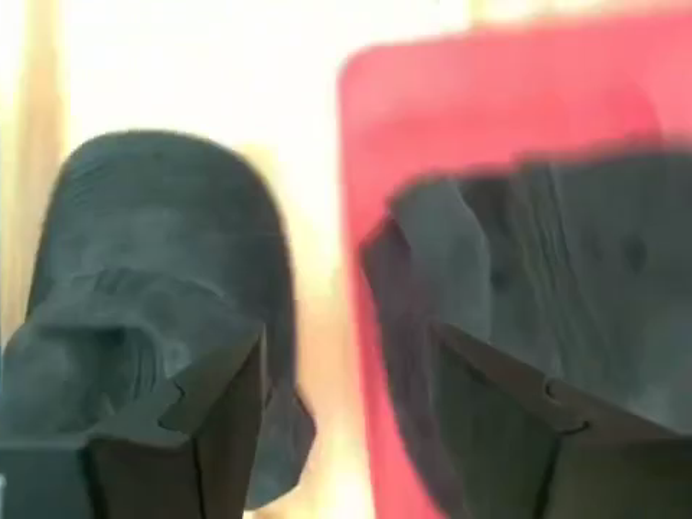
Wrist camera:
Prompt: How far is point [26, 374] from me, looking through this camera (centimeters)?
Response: 20.8 centimeters

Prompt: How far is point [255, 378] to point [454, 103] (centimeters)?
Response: 23.4 centimeters

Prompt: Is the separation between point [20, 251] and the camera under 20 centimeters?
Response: no

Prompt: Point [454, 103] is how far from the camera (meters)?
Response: 0.278 meters

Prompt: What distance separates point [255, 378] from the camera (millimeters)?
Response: 90 millimeters

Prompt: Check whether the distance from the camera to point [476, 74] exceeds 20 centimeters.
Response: yes

